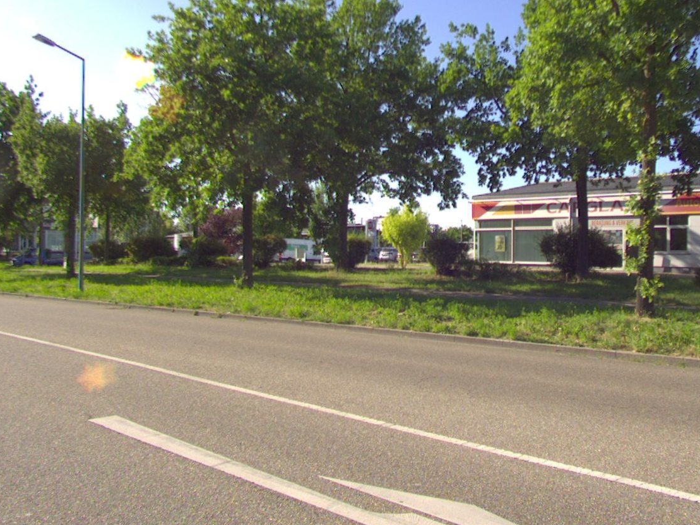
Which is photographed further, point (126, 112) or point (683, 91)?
point (126, 112)

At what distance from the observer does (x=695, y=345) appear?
9382 millimetres

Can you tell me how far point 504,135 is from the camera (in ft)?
61.8

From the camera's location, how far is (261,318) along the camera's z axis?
15.2 metres

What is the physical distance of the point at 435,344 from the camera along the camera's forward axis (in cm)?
1150

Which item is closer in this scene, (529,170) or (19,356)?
(19,356)

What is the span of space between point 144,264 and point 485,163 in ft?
90.7

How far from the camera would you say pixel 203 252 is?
39.4 meters

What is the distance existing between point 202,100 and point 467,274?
1276 centimetres

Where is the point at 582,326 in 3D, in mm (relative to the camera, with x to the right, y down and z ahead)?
(4012, 1077, 10572)

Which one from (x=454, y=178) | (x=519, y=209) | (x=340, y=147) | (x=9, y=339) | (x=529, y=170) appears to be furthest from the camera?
(x=519, y=209)

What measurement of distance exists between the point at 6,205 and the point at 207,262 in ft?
35.7

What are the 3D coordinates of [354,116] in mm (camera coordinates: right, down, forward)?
(154, -4266, 18805)

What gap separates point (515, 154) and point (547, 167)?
1328mm

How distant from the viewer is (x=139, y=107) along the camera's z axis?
22.0 m

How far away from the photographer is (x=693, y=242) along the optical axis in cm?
2837

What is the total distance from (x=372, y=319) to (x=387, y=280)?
1286cm

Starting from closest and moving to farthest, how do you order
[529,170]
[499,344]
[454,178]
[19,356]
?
1. [19,356]
2. [499,344]
3. [529,170]
4. [454,178]

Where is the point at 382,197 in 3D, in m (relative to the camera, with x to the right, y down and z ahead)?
(1.66, -3.15, 31.21)

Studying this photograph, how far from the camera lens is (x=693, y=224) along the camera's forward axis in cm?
2836

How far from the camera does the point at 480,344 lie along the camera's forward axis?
1120cm

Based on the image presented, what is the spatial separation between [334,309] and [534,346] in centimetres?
583

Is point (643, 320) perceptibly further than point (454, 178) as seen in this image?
No
